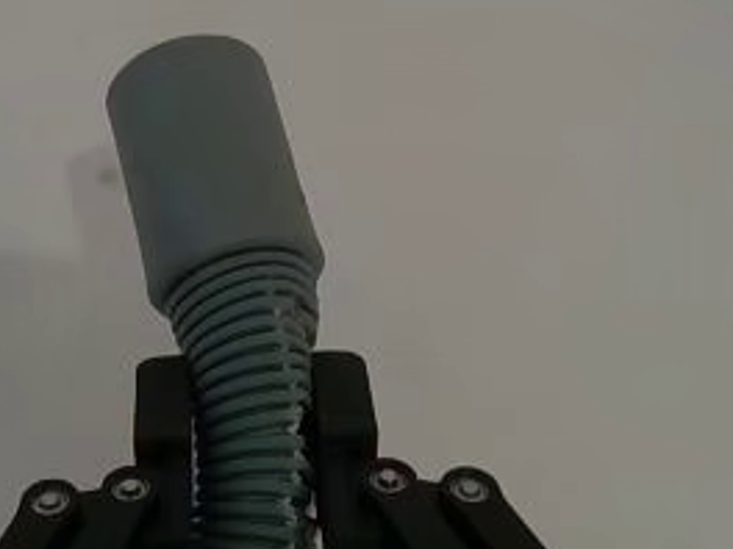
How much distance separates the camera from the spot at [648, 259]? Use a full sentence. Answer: The distance between the lens and the spot at [648, 259] is 249 mm.
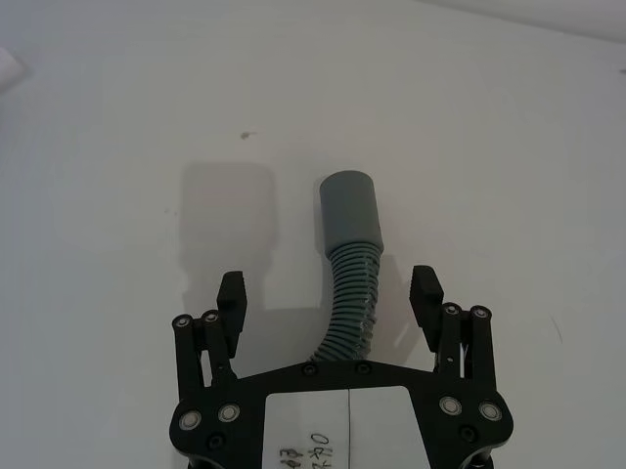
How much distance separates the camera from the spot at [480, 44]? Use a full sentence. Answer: The distance between the lens and the spot at [480, 44] is 244 mm.
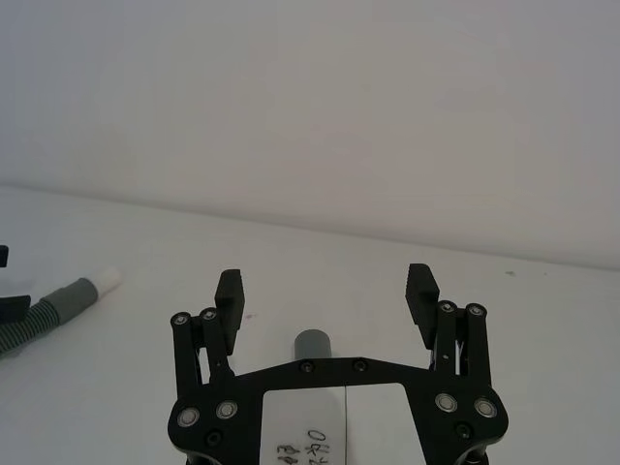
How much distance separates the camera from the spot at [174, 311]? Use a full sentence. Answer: The distance between the lens and the spot at [174, 311] is 323 mm.
